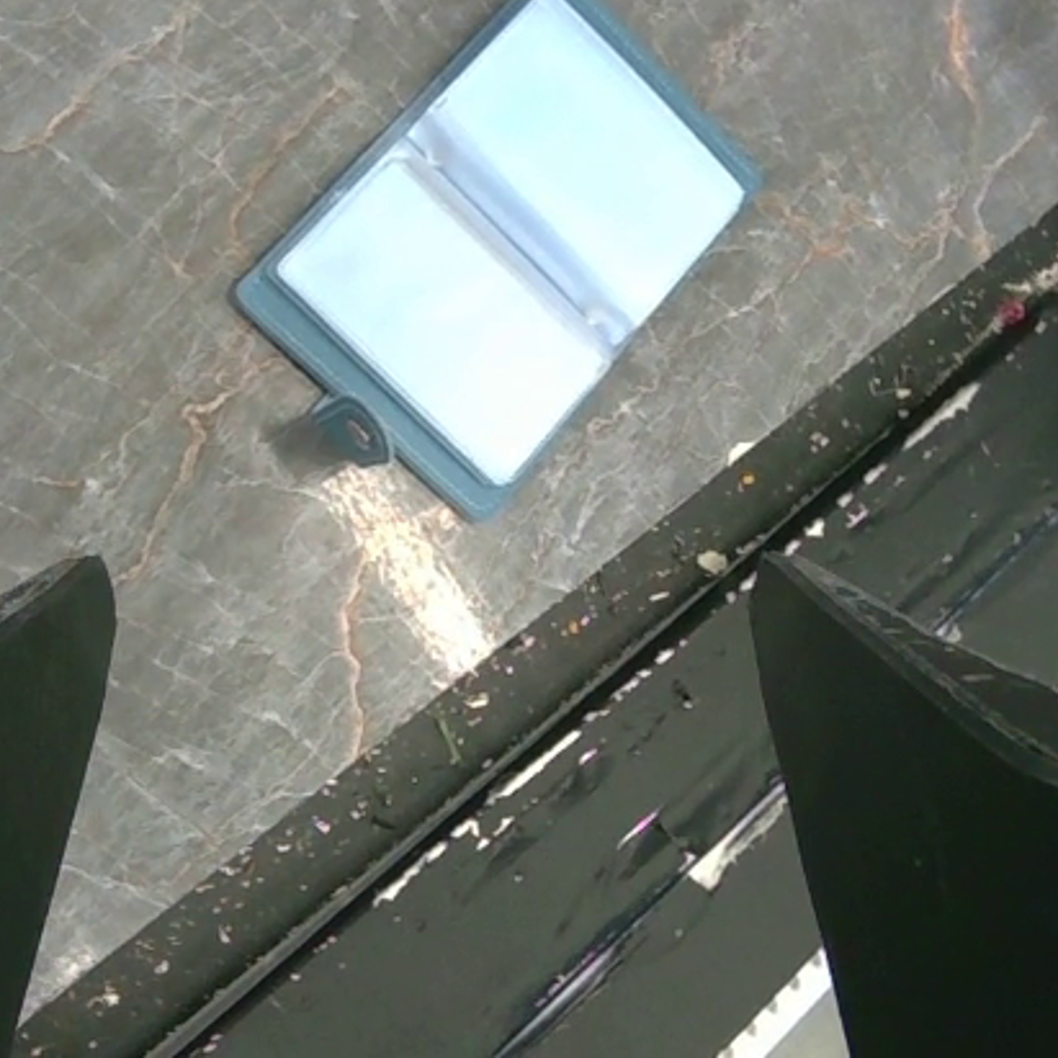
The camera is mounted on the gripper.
The side of the image the black rail at (675, 698) must move toward to reach the card holder at (500, 240) is the left.
the on-screen vertical direction for getting the card holder at (500, 240) to the black rail at (675, 698) is down
